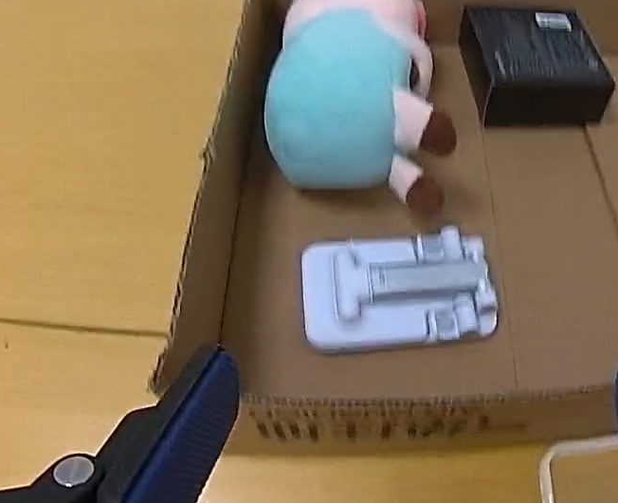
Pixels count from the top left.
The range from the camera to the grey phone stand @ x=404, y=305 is 31.6 centimetres.
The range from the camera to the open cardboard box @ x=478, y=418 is 23.9 centimetres.
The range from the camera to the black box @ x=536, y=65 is 37.3 centimetres.
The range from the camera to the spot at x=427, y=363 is 31.0 centimetres.
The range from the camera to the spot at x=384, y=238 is 35.3 centimetres.
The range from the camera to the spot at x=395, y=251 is 33.2 centimetres.
